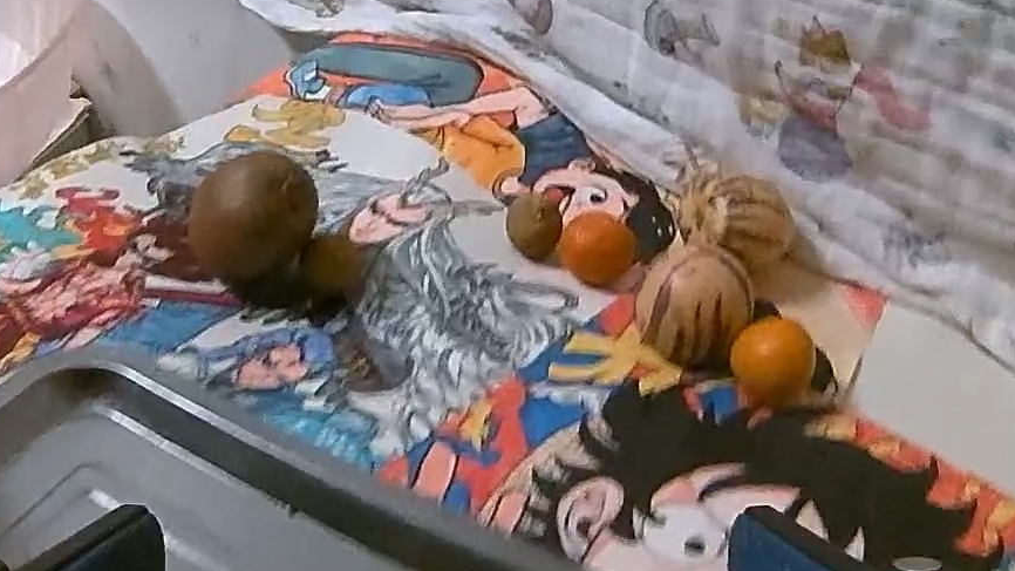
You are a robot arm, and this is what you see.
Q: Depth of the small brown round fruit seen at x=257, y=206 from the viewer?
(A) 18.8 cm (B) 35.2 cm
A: B
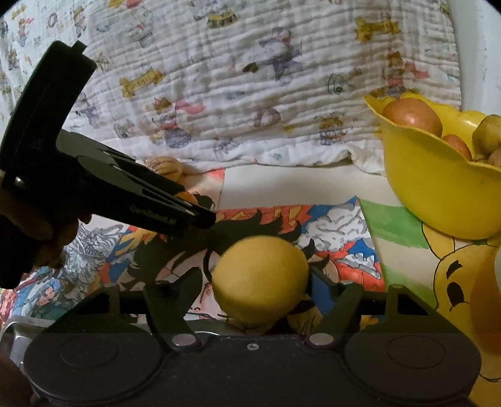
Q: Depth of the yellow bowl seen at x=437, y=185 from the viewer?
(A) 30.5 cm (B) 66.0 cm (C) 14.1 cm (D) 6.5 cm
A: C
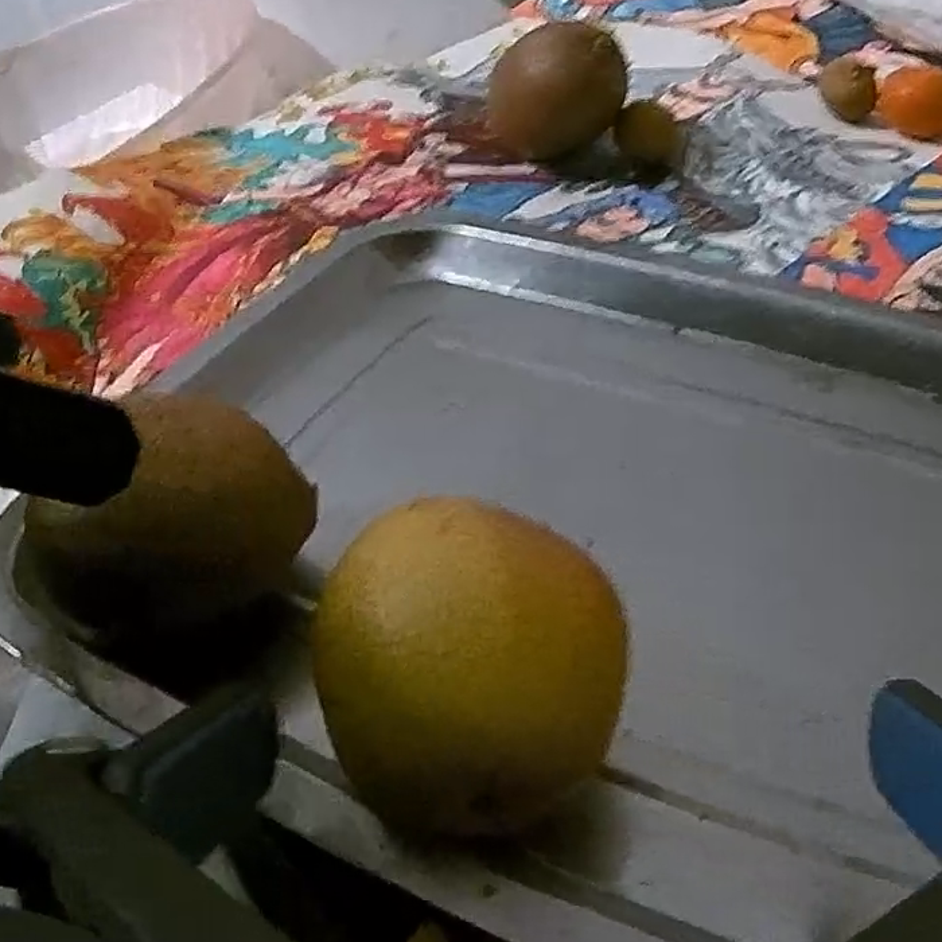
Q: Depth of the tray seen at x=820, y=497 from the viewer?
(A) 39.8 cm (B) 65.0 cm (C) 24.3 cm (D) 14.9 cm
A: C
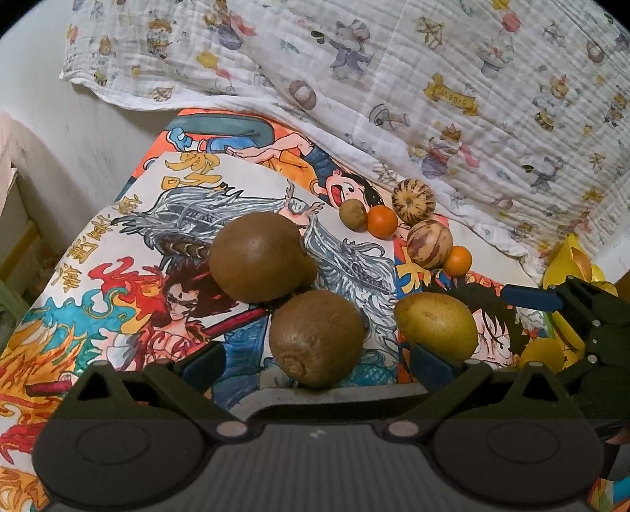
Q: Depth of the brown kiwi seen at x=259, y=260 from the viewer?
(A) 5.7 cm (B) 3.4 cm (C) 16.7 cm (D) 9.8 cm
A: C
